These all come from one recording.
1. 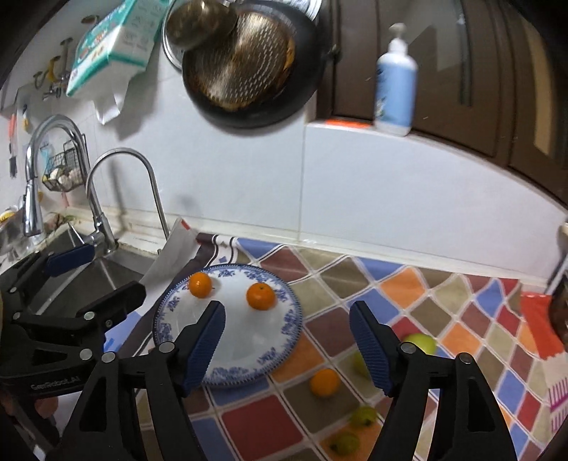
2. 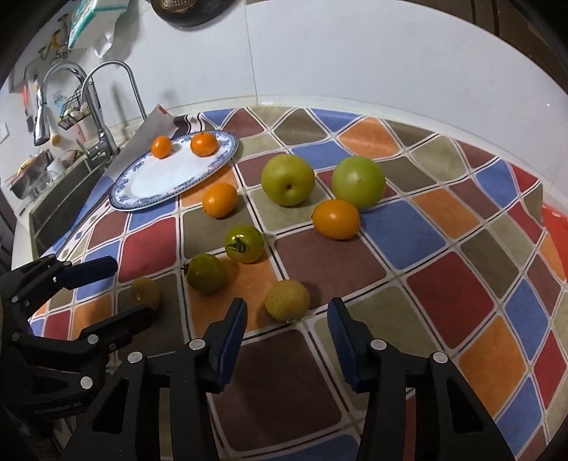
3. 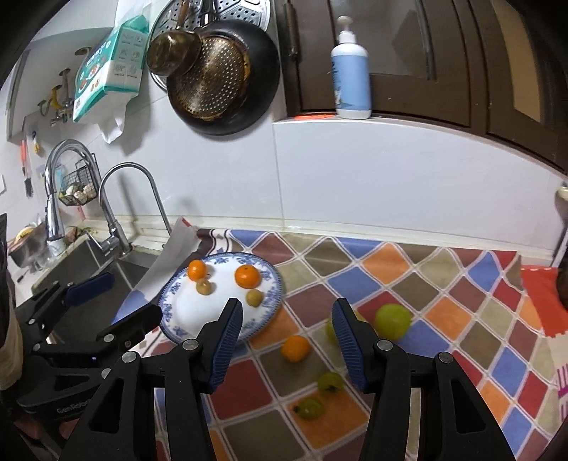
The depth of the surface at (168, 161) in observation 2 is 31.0 cm.
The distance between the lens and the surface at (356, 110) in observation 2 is 27.6 cm.
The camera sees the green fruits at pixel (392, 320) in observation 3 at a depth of 23.4 cm.
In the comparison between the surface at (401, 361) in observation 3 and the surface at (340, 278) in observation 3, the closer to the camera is the surface at (401, 361) in observation 3.
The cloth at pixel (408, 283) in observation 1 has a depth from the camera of 33.5 cm.
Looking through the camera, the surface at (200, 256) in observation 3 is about 44.9 cm away.
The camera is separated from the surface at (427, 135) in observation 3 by 25.8 cm.
